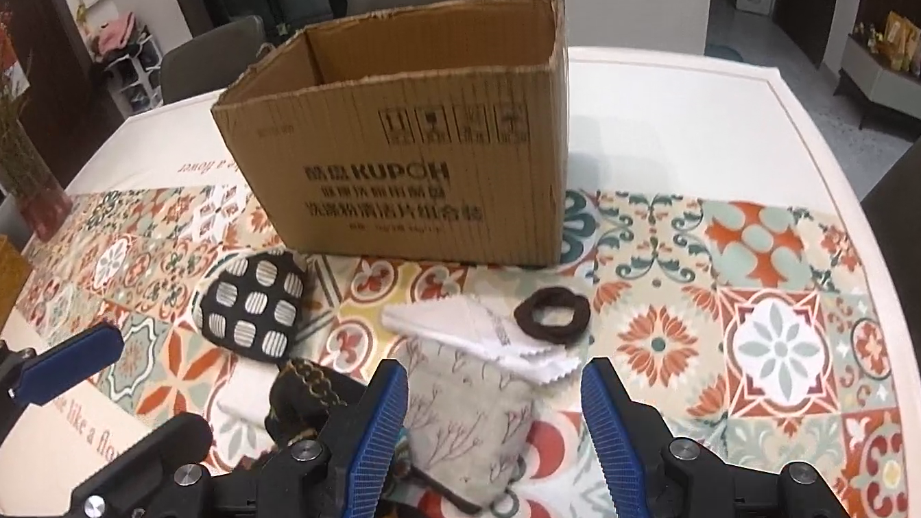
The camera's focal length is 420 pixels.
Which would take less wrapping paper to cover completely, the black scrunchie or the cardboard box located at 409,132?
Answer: the black scrunchie
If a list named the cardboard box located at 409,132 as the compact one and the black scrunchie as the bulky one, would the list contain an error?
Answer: yes
